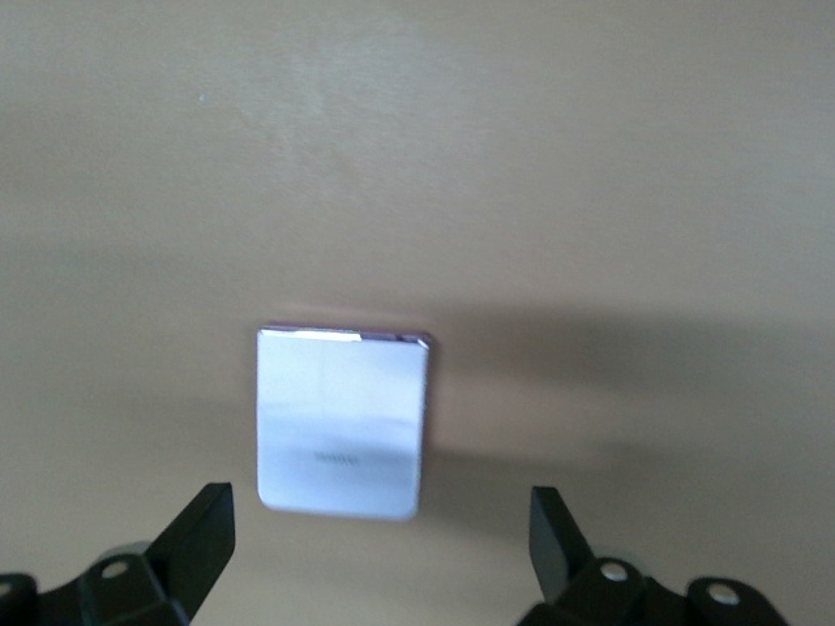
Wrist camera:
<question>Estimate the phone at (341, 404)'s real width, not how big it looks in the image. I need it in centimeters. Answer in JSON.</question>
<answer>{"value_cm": 7.3}</answer>
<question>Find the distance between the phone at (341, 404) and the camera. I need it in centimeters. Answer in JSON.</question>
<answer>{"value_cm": 21.9}</answer>
